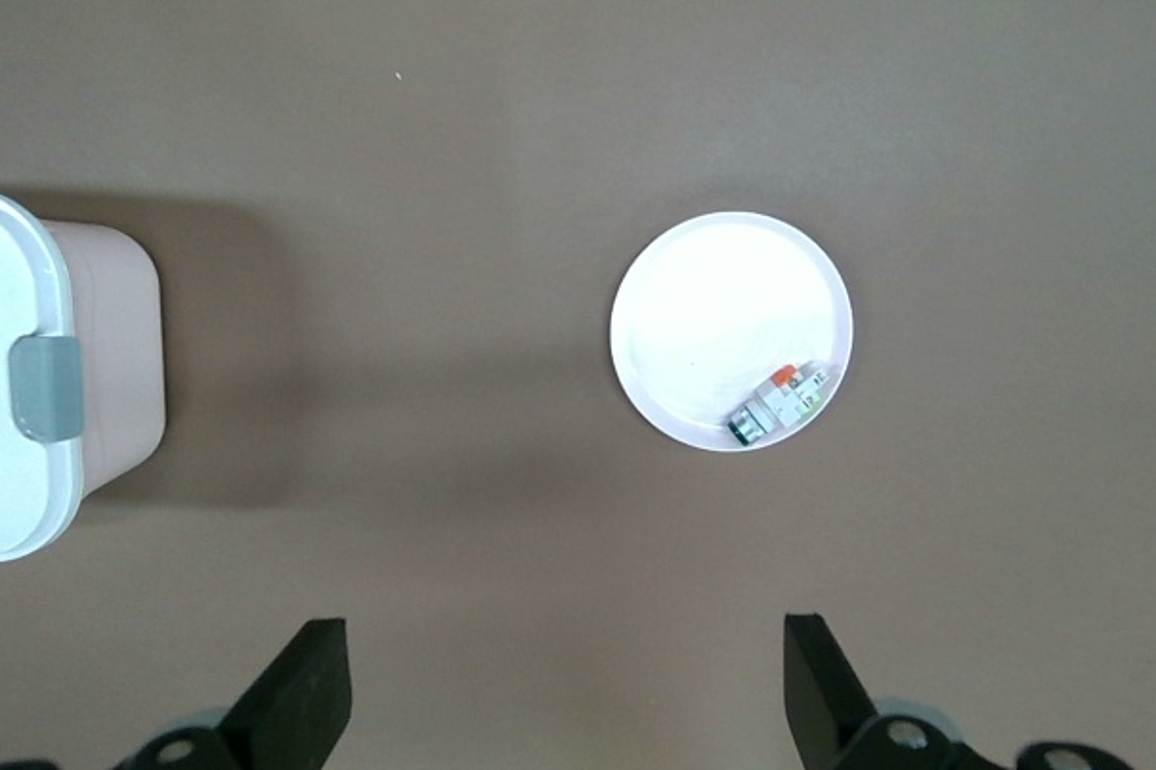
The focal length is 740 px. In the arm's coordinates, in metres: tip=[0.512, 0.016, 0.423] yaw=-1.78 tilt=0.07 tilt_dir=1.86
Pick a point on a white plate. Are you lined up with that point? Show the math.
White plate: at (732, 299)
Where the gripper would land: (630, 356)
Gap right in the image ≈ 0.080 m
Gap up in the image ≈ 0.044 m
Image right, in the arm's axes = (cos(yaw), sin(yaw)) = (cos(-1.78), sin(-1.78)) = (-0.208, -0.978)
Image up, in the arm's axes = (-sin(yaw), cos(yaw)) = (0.978, -0.208)
Move = gap right * image right + gap up * image up = 0.080 * (-0.208, -0.978) + 0.044 * (0.978, -0.208) = (0.026, -0.087) m
Goal = tip + move = (0.512, 0.016) + (0.026, -0.087) = (0.538, -0.071) m
Length of the move = sqrt(0.026^2 + (-0.087)^2) = 0.091 m
Lined up (within 0.02 m)? 0.091 >= 0.02, so no
